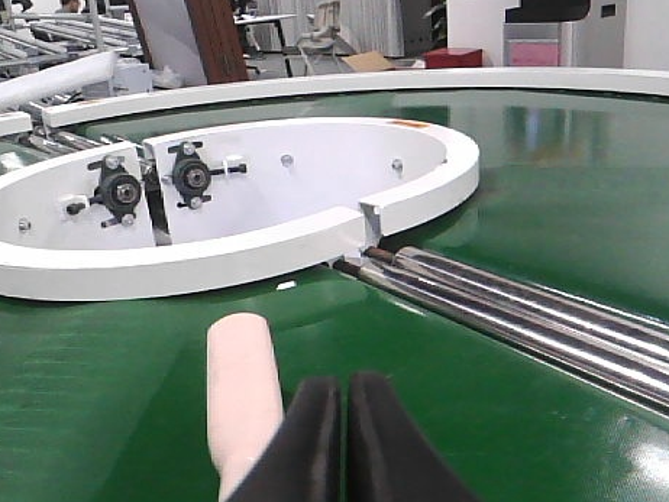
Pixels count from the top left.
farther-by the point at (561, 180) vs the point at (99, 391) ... 365 millimetres
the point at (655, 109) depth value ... 1164 millimetres
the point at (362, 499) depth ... 93 millimetres
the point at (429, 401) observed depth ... 439 millimetres
